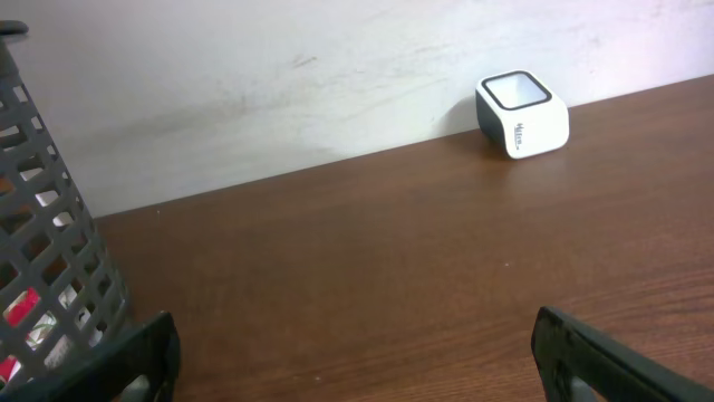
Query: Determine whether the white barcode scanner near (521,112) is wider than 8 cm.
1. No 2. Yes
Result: 2
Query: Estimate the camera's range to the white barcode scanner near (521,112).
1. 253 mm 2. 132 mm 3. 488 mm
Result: 3
